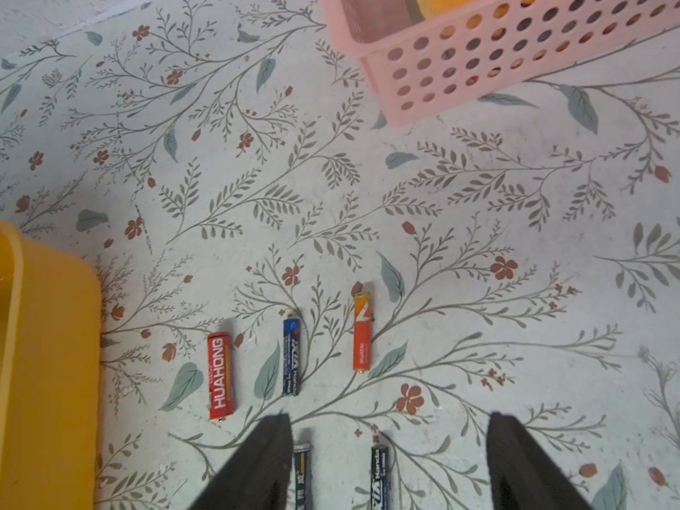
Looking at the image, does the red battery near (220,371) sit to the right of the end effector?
No.
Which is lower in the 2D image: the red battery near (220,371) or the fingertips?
The fingertips.
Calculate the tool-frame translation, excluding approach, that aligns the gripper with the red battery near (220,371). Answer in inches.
4.2 to the left / 3.4 down
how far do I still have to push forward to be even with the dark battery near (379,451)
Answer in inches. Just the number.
2.5
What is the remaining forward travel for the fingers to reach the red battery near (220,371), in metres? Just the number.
0.103
